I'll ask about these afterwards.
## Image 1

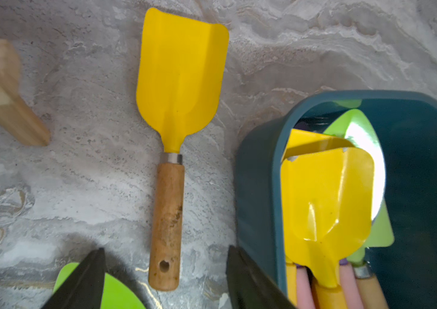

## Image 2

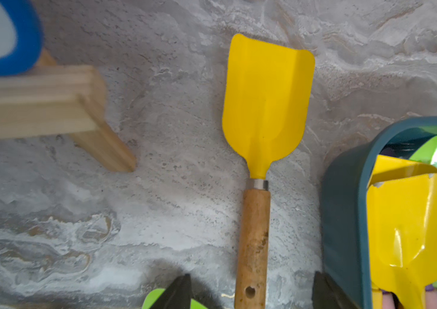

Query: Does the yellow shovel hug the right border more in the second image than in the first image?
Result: yes
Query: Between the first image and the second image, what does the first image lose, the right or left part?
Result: left
